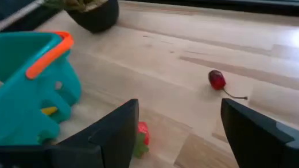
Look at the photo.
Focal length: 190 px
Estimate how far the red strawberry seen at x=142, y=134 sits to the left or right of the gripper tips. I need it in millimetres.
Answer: left by 33 millimetres
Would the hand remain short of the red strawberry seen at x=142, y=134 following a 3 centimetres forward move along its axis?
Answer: yes
